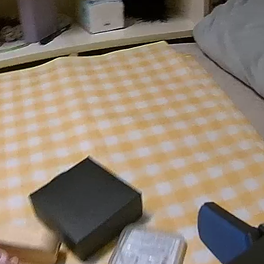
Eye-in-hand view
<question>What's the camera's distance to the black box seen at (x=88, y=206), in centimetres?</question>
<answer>38.0 centimetres</answer>
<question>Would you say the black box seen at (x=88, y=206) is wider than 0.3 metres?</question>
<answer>no</answer>
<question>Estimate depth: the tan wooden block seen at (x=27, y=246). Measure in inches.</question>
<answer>13.7 inches</answer>
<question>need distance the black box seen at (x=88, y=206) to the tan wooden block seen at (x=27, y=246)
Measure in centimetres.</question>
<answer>8.3 centimetres</answer>
